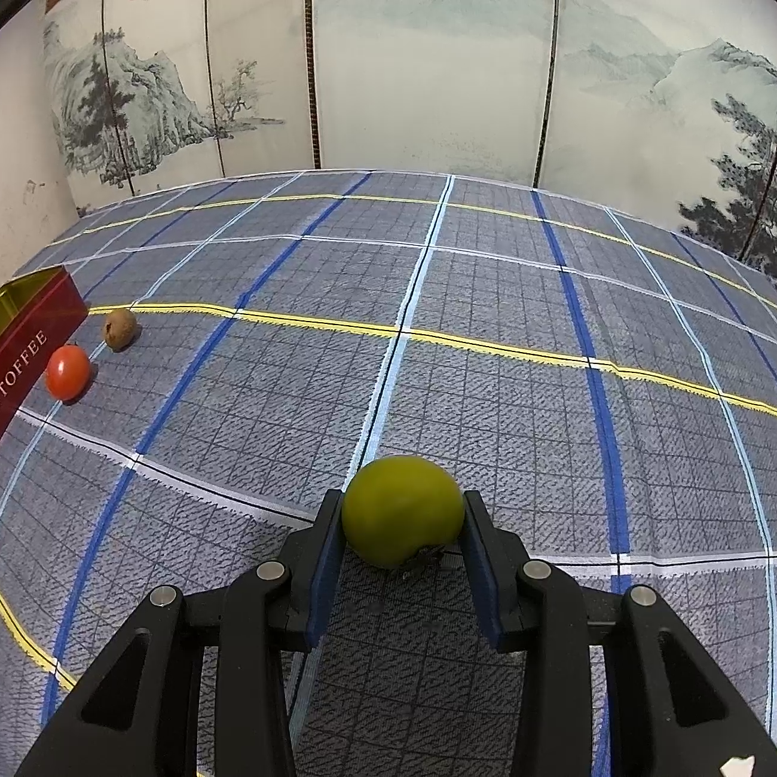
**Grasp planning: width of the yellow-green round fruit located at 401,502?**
3.5 cm

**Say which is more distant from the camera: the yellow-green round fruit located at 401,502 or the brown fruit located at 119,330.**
the brown fruit

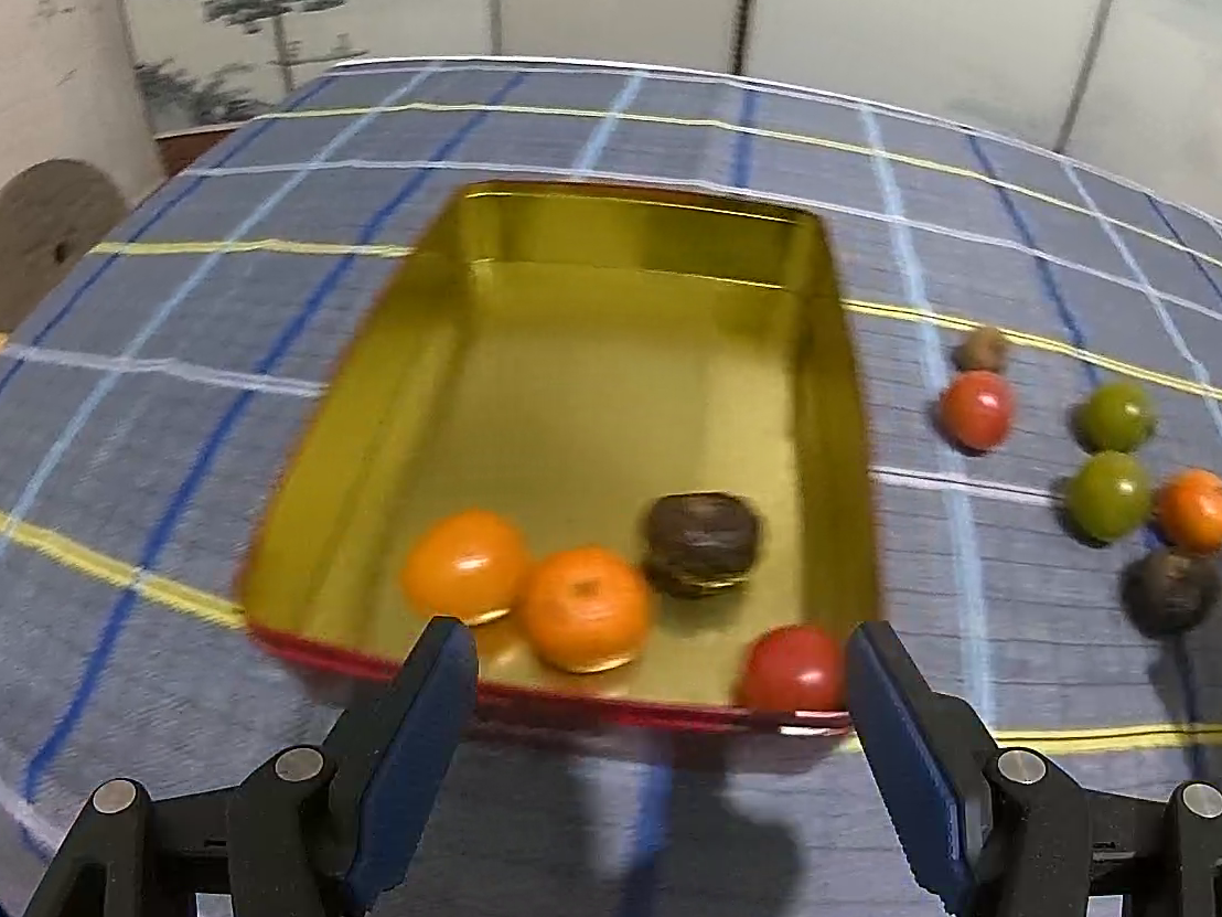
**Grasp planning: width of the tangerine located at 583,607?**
3.8 cm

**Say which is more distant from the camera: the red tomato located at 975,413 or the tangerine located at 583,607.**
the red tomato

